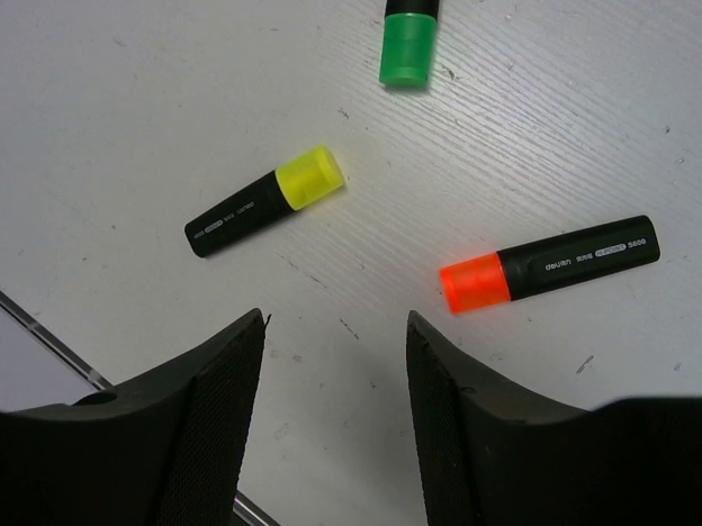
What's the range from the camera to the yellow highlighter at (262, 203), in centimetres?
About 25.5 cm from the camera.
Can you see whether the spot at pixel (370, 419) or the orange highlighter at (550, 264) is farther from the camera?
The more distant is the spot at pixel (370, 419).
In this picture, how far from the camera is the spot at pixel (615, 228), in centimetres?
Roughly 21.5 cm.
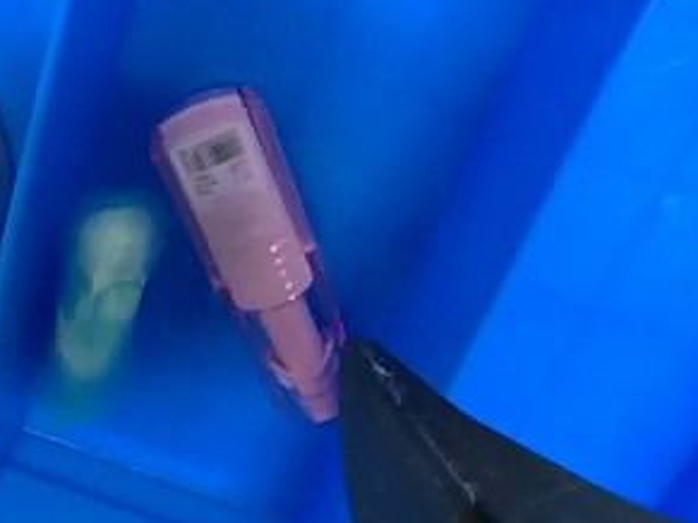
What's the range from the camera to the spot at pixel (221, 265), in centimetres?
About 21.0 cm from the camera.
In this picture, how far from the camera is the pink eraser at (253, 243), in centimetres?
Roughly 20.8 cm.
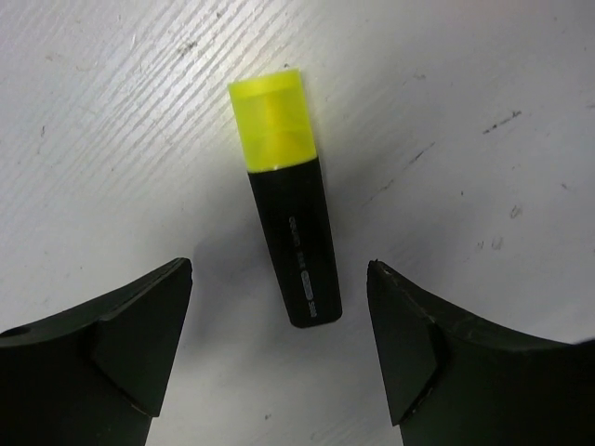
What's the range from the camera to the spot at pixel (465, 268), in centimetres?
About 16.5 cm from the camera.
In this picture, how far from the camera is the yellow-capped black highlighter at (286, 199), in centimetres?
Roughly 13.6 cm.
